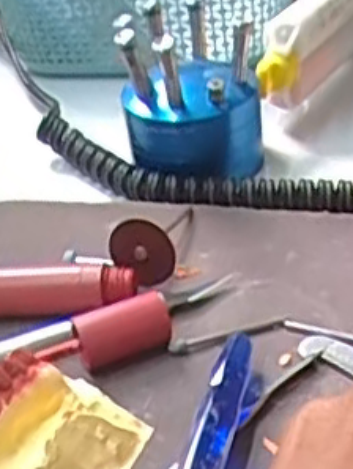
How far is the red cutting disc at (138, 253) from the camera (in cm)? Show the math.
Endpoints: (142, 218), (142, 287)
Real span ≈ 2.5 cm
Span in pixels = 287 − 218 = 69 px
Focal length ≈ 910 px
Distance = focal length × real span / span in pixels = 910 × 2.5 / 69 = 33.0 cm
